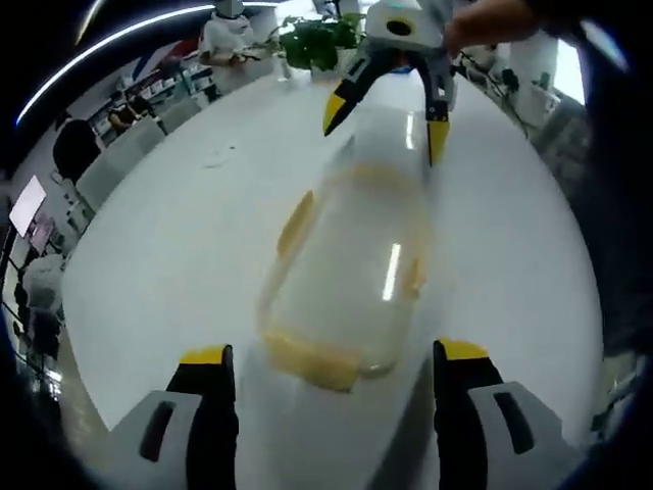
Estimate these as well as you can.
What is the depth value of the spot at pixel 367,305? Answer in meters. 0.151 m
Find the distance between the spot at pixel 277,307 and the camera. Answer in meters. 0.158 m
Which lies at a shorter distance from the camera: the spot at pixel 307,238 or the spot at pixel 384,394? the spot at pixel 384,394
Which is the closer of the two, the spot at pixel 484,227 or the spot at pixel 321,341? the spot at pixel 321,341
Kindly provide the distance between the spot at pixel 367,305 and the spot at pixel 321,341. Answer in meters. 0.042 m
Tell me the distance from the viewpoint to the spot at pixel 346,202. Answer in meters. 0.214 m
